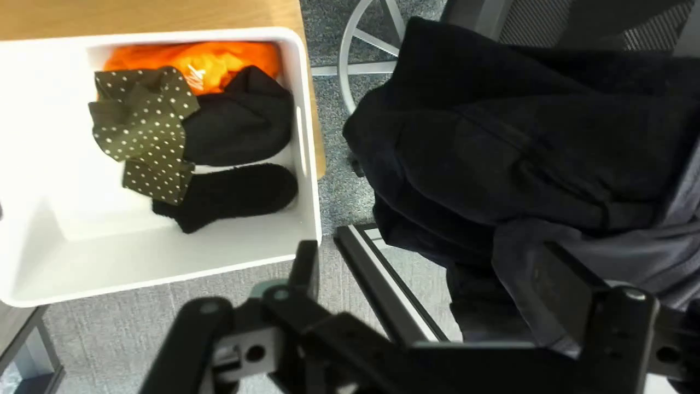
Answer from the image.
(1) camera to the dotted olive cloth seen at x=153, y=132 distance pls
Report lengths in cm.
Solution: 48.4 cm
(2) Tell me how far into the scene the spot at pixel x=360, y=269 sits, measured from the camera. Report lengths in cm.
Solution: 121.6 cm
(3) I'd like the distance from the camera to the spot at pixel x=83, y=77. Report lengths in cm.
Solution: 53.8 cm
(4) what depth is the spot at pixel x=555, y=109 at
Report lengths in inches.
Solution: 10.6 in
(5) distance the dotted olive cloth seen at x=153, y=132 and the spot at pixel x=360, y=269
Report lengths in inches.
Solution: 32.8 in
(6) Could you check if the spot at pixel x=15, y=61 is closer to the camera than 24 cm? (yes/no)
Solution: no
